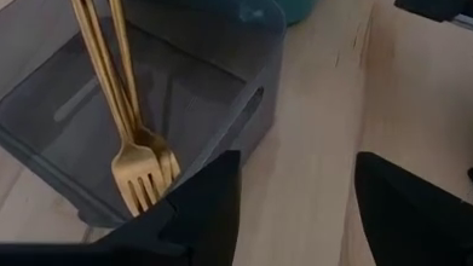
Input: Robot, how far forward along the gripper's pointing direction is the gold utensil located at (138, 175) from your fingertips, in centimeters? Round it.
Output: 7
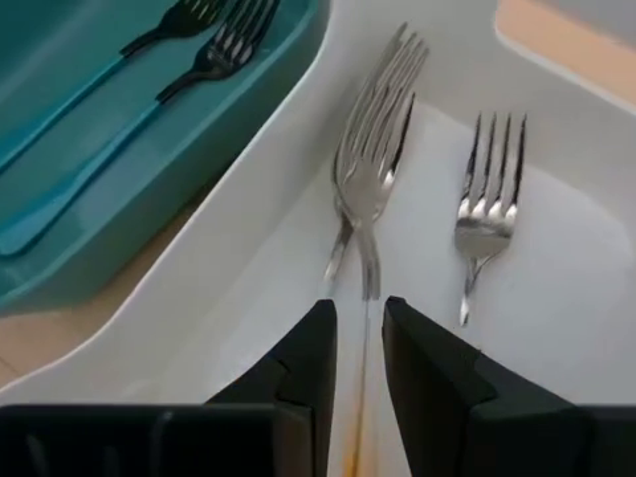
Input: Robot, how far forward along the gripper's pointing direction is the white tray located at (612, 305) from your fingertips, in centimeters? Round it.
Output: 4
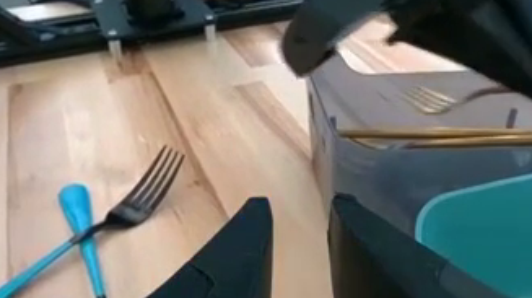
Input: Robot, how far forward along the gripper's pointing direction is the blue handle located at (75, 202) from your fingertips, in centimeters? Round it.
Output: 23
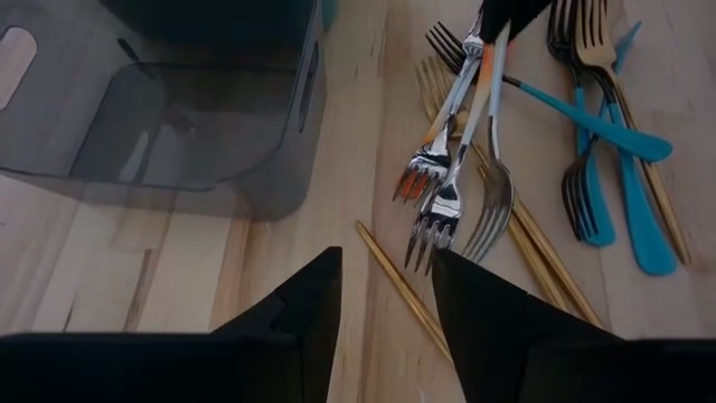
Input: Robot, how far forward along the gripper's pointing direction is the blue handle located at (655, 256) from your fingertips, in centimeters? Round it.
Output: 9
